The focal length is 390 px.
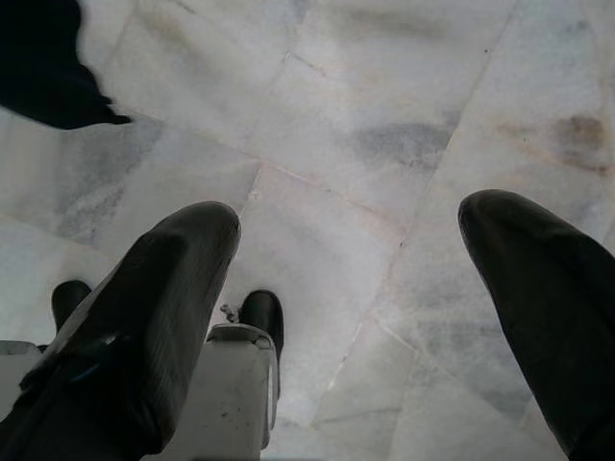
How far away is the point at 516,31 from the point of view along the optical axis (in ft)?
2.228

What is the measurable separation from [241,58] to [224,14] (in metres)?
0.082

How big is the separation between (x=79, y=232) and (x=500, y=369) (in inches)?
29.51

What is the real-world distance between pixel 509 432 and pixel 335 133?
1.926 ft

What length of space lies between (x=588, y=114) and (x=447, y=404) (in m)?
0.565

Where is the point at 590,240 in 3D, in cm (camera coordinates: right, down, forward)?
(5.1, 0.2, 7.0)

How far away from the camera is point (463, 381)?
648 millimetres

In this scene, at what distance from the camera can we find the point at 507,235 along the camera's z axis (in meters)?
0.082

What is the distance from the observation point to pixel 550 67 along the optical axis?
0.680m

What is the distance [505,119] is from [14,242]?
2.851ft

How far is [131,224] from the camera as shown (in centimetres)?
65.3

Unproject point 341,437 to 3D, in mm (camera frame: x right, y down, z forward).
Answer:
(57, 352, 644)

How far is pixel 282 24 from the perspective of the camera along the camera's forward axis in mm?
667

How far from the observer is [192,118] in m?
0.660

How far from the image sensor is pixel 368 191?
66.3 cm

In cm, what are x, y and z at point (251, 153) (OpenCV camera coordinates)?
(-9.6, -12.7, 66.1)

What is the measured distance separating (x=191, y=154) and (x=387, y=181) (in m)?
0.339

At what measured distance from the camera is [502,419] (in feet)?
2.123
